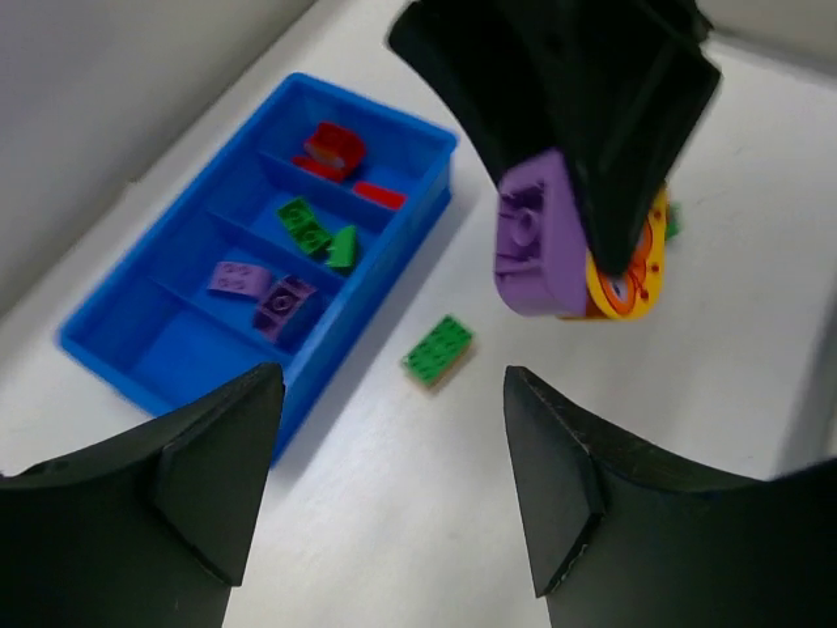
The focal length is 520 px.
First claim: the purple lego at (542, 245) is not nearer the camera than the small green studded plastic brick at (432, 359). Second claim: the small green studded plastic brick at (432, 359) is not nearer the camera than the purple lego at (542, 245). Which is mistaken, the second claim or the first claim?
the first claim
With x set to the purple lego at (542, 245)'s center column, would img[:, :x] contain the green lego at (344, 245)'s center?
yes
